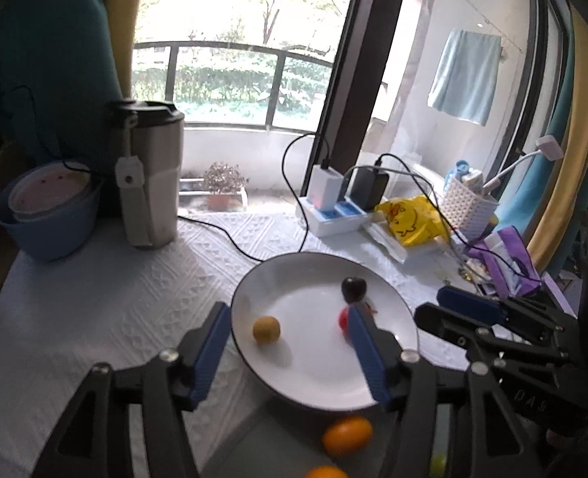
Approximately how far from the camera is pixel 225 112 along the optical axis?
1574 millimetres

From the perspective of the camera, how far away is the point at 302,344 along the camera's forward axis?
209 millimetres

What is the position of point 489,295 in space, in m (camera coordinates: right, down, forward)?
(0.341, 0.095, 0.322)

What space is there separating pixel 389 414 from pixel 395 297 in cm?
12.5

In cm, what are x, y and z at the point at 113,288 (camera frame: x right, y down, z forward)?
(-18.8, 5.0, 20.4)

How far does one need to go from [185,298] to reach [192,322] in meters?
0.030

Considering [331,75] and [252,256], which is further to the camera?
[331,75]

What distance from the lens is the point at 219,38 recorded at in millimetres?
1207

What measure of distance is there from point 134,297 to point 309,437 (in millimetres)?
205

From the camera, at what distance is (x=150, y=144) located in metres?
0.188

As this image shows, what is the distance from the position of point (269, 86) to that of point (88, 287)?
5.969 ft

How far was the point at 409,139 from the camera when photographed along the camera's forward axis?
2032mm

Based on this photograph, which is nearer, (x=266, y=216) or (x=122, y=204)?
(x=122, y=204)

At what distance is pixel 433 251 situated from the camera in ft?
1.273

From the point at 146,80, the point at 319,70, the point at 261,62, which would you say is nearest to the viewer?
the point at 146,80

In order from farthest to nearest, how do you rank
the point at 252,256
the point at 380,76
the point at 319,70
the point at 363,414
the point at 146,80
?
the point at 319,70 > the point at 146,80 > the point at 380,76 > the point at 252,256 > the point at 363,414

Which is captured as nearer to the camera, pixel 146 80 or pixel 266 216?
pixel 266 216

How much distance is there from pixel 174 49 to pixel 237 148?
0.894m

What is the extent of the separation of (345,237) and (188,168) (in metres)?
1.576

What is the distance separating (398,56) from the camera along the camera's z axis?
154.8cm

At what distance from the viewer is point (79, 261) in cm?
21.1

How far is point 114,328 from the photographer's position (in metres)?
0.172

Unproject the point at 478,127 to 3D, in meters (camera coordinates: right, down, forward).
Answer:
(1.269, -0.768, 1.218)
